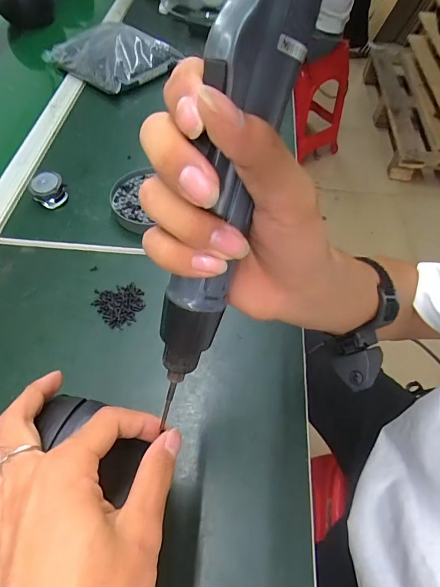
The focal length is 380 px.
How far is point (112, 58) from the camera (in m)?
0.740
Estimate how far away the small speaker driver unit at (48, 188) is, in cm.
52.9
